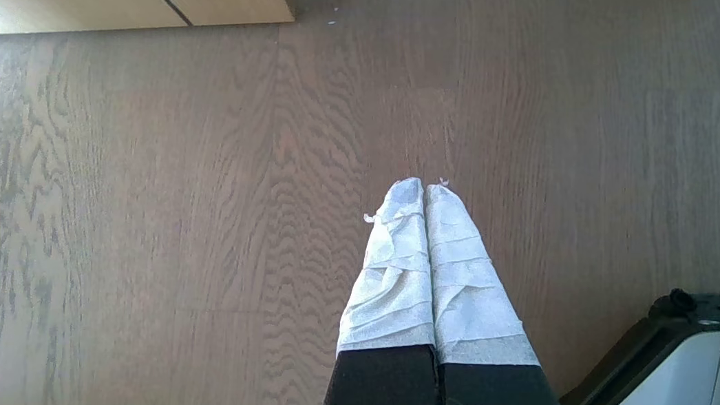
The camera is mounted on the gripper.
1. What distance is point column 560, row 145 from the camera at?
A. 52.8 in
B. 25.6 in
B
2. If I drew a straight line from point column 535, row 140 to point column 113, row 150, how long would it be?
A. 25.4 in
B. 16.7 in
A
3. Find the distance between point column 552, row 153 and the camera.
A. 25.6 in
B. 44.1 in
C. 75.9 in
A
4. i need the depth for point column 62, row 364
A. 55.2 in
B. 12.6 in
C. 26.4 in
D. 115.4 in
C
